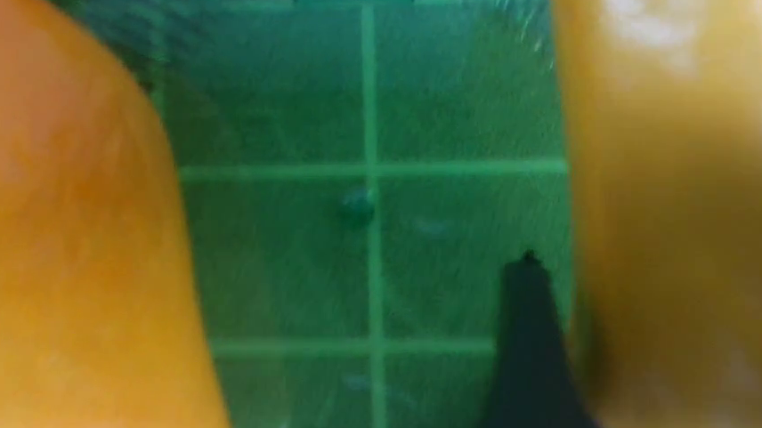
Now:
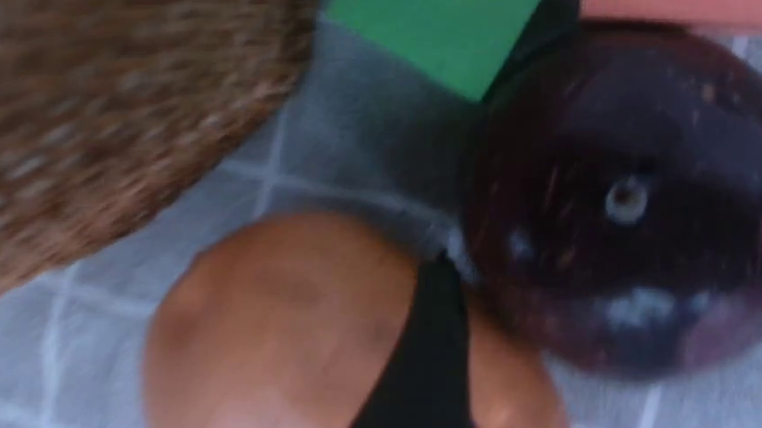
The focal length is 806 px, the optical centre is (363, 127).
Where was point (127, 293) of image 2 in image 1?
out of view
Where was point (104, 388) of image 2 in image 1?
out of view
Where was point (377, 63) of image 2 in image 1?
out of view
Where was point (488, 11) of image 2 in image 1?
out of view
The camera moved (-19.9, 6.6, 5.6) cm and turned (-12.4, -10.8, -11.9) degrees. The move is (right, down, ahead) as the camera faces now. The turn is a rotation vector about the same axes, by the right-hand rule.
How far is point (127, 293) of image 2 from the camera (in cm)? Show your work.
Match in image 1: out of view, so can't triangulate
Depth ≈ 21.2 cm
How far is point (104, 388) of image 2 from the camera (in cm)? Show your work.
Match in image 1: out of view, so can't triangulate
Depth ≈ 21.5 cm
